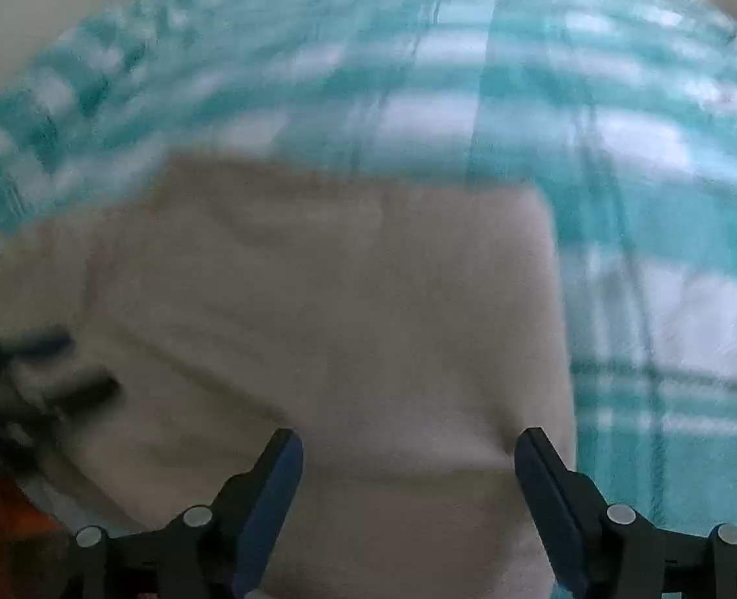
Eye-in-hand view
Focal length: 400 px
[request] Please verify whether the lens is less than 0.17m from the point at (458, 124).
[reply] No.
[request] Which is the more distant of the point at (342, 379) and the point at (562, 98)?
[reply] The point at (562, 98).
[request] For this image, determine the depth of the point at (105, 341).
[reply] Approximately 0.204m.
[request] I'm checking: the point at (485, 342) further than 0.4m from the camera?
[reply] No.
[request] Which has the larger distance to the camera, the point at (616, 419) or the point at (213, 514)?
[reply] The point at (616, 419).
